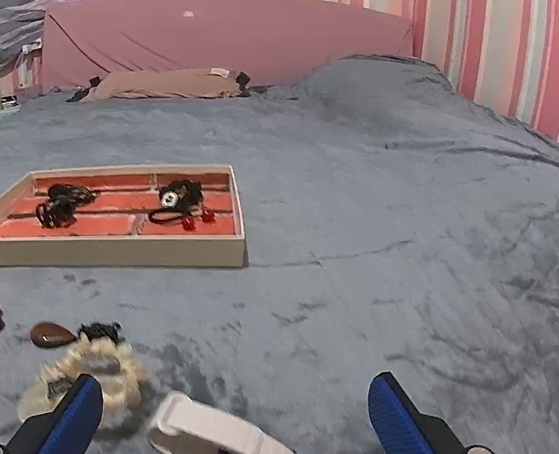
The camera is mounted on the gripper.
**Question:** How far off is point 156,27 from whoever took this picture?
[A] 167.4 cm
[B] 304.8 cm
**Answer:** A

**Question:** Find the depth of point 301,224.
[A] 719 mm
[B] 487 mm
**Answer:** B

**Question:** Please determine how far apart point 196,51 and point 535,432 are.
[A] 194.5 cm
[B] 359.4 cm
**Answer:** A

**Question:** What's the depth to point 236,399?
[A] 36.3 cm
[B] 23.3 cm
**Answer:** B

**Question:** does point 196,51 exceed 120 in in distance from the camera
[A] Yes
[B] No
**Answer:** B

